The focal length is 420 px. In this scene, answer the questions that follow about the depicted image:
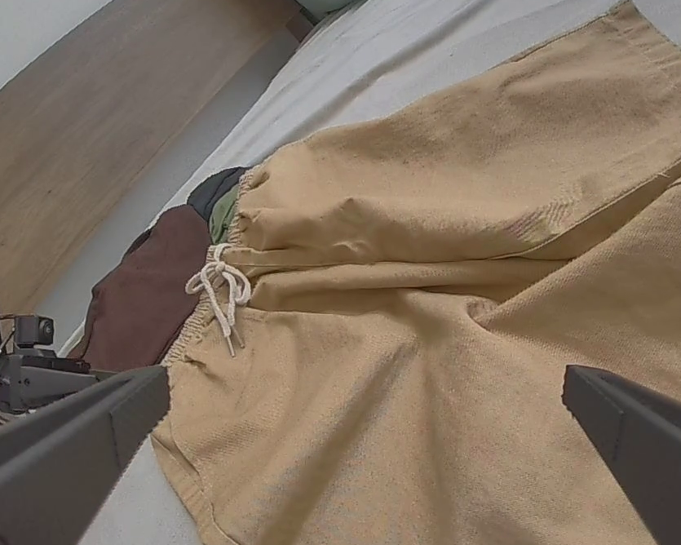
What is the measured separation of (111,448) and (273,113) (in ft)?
2.74

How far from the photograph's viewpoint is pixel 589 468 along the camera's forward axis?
149mm

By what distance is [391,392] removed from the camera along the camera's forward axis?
0.24m

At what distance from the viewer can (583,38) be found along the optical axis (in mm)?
277

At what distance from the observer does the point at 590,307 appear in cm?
16.7

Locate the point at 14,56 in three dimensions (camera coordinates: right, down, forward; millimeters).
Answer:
(-801, -463, 778)

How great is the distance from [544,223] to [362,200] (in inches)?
5.23

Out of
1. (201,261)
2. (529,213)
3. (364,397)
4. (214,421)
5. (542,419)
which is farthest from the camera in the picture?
(201,261)

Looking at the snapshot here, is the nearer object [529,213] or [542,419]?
[542,419]

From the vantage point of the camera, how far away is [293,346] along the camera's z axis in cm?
33.5

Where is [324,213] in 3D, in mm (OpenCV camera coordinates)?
(-12, -43, 315)

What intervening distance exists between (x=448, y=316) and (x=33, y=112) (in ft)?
3.40

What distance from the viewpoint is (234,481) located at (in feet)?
0.90

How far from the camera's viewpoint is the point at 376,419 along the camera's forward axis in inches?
9.41

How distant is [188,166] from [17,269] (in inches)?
19.15

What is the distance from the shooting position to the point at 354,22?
952 millimetres

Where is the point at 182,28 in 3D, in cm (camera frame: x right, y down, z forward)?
(-46.0, -66.0, 101.4)

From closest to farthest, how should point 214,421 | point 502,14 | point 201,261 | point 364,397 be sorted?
point 364,397 < point 214,421 < point 502,14 < point 201,261

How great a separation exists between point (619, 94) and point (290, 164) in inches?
13.02

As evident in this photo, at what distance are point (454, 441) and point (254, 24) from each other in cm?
131.7

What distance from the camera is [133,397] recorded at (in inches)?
3.48

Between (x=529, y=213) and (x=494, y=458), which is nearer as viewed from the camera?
(x=494, y=458)
